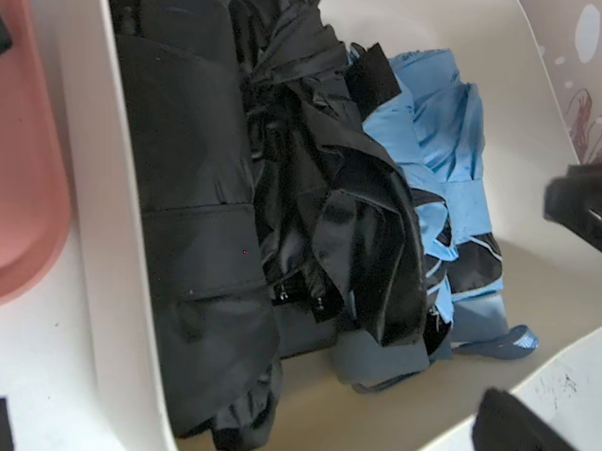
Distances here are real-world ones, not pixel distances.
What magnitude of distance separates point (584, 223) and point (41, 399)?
0.222 meters

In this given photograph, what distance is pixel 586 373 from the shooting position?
1.628 ft

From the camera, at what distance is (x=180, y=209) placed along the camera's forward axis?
0.174 m

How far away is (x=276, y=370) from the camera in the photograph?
0.636 feet

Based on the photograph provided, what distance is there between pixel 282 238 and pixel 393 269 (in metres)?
0.048

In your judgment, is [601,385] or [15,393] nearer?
[15,393]

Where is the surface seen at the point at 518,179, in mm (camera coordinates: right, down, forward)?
(175, -39, 424)

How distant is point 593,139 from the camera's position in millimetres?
654

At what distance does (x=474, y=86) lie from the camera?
0.300 meters

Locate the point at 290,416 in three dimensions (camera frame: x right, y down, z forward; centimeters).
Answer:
(-0.7, 8.3, 25.2)

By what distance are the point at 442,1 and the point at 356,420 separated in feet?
1.035

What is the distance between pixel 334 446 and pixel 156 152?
0.135m

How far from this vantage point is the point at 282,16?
22.8cm

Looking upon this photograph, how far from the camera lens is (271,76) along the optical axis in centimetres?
22.1

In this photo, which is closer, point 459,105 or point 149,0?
point 149,0

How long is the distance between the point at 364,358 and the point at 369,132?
111 millimetres

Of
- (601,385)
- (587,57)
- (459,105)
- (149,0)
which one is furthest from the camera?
(587,57)

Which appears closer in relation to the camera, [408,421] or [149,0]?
[149,0]

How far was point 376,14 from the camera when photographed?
0.385 metres

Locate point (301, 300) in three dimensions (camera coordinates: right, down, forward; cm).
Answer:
(-0.2, 3.1, 24.3)

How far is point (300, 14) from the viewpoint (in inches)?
9.18

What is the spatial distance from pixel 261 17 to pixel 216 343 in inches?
5.64

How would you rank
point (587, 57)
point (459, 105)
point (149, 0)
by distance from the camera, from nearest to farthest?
point (149, 0)
point (459, 105)
point (587, 57)
